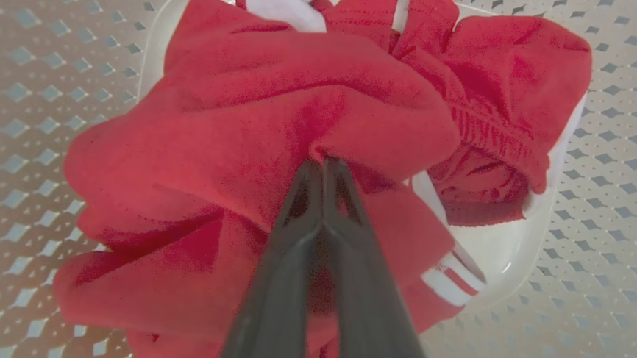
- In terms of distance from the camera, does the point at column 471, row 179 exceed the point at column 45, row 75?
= Yes
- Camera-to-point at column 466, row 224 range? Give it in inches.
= 7.9
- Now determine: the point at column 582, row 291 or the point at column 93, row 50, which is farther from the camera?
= point at column 582, row 291
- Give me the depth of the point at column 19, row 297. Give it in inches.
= 5.4
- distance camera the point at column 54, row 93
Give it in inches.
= 5.2
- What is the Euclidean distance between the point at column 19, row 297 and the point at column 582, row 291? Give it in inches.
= 10.7
